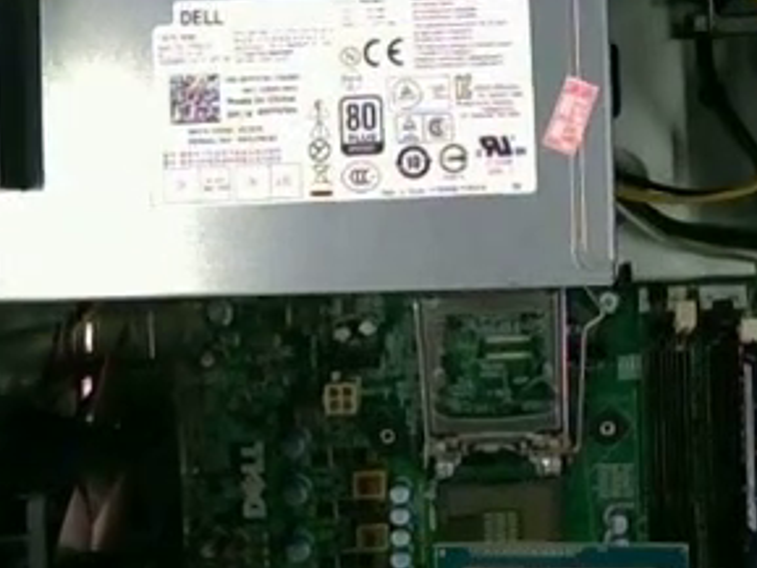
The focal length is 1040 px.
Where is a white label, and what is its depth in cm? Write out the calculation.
Pixel: (297, 95)
Endpoints: (157, 103), (529, 90)
Size in pixels = √((529 − 157)² + (103 − 90)²) = 372 px
Physical size ≈ 7.6 cm
Distance from the camera = focal length × physical size ÷ size in pixels = 1040 × 7.6 ÷ 372 = 21.2 cm
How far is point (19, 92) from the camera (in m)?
0.209
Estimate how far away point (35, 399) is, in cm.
27.0
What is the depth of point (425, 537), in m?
0.351
